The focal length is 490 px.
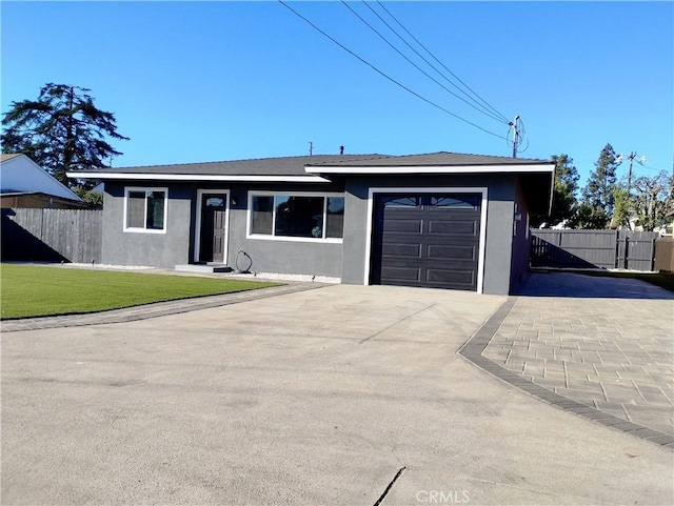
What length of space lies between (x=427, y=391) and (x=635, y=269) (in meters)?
28.2

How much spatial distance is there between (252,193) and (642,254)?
2282cm

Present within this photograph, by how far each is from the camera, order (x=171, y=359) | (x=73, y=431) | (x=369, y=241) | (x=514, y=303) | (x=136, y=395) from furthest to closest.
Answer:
(x=369, y=241) → (x=514, y=303) → (x=171, y=359) → (x=136, y=395) → (x=73, y=431)

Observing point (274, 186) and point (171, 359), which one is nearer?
point (171, 359)

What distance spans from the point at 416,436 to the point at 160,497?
1.72m

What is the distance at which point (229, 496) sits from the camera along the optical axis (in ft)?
8.58

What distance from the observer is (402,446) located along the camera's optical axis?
3289 mm

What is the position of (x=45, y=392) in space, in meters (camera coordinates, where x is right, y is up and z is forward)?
(-2.41, -1.16, 4.09)

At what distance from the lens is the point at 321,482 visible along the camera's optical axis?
2785mm

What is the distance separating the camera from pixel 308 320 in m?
7.72

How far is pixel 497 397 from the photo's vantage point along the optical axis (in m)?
4.33

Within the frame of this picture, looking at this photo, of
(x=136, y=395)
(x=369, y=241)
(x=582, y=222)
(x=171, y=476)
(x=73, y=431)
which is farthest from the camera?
(x=582, y=222)

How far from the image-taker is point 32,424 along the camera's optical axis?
11.3ft

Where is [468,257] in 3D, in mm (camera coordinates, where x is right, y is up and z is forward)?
(3347, -108, 12602)

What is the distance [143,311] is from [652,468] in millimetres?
6998

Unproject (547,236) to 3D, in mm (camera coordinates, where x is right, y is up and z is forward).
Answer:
(12224, 980, 28719)

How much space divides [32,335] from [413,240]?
9.21 m

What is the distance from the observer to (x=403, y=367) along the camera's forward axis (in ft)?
17.0

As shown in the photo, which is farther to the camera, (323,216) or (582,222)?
(582,222)

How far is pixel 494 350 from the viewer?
19.9 feet

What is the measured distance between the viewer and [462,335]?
7047 mm

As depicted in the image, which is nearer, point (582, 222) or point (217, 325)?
point (217, 325)

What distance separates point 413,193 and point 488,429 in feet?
32.6
